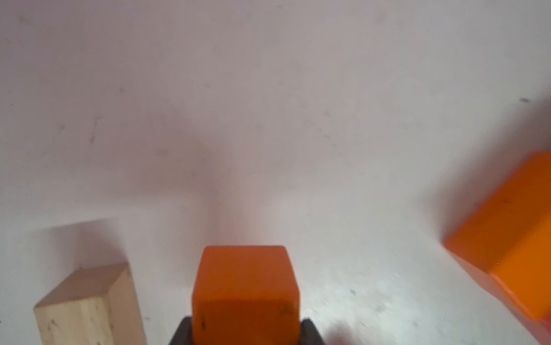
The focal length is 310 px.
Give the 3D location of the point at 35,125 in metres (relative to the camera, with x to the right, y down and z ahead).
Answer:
(-0.112, -0.021, 0.130)

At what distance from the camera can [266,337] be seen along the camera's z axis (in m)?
0.078

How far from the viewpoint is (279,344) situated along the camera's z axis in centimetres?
7.8

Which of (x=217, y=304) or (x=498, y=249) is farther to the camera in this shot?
(x=498, y=249)

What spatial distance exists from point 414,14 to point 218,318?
14.1 cm

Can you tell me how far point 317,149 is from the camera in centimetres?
14.5

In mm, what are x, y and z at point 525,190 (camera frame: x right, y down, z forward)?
(107, 7, 145)

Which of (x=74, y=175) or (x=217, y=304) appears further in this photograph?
(x=74, y=175)

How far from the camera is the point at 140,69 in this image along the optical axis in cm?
13.2

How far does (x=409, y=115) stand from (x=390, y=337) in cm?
10.3

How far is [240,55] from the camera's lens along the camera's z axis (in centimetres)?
13.5

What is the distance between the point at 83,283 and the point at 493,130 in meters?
0.196

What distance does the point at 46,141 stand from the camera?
13.1 cm

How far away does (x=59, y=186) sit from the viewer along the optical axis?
5.28 inches

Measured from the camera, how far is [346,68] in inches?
5.55

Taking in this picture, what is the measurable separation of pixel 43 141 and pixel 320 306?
152 millimetres
